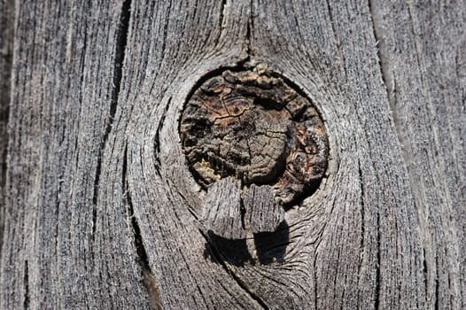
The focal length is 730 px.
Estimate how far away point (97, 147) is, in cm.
15.0
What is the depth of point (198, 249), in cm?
14.3
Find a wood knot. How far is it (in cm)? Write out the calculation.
Location: (254, 135)
Edges: (187, 104), (325, 165)
Span in pixels = √((325 − 187)² + (165 − 104)²) = 151 px
Physical span ≈ 3.0 cm
Depth = focal length × physical span / span in pixels = 730 × 3.0 / 151 = 14.5 cm
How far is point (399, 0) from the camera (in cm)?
15.3
